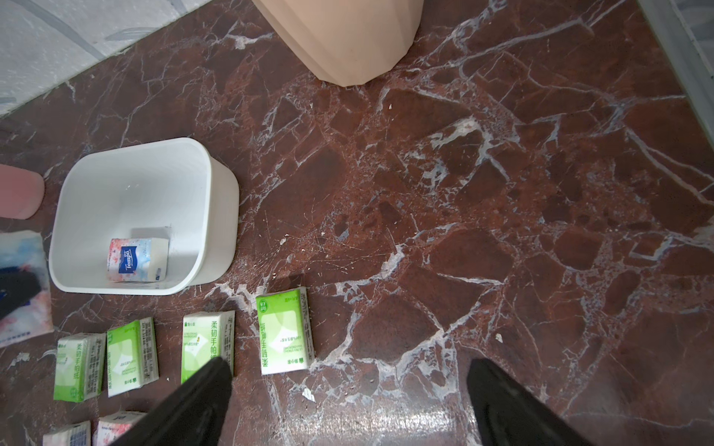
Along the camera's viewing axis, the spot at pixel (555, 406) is 8 in out.
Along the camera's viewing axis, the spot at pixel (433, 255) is 10 in out.
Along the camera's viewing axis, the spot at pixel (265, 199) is 13 in out.
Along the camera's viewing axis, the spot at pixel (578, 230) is 9 in out.
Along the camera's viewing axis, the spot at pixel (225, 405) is 4 in out.
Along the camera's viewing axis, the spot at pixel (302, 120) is 13 in out.
